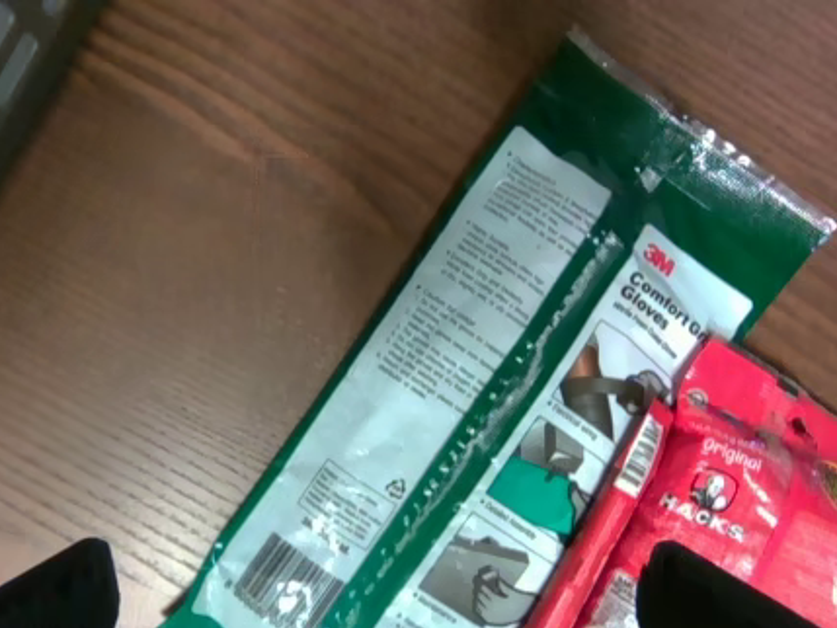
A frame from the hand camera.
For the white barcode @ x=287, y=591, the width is 1.4 in.
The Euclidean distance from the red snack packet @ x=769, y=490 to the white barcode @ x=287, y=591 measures 7.7 in.
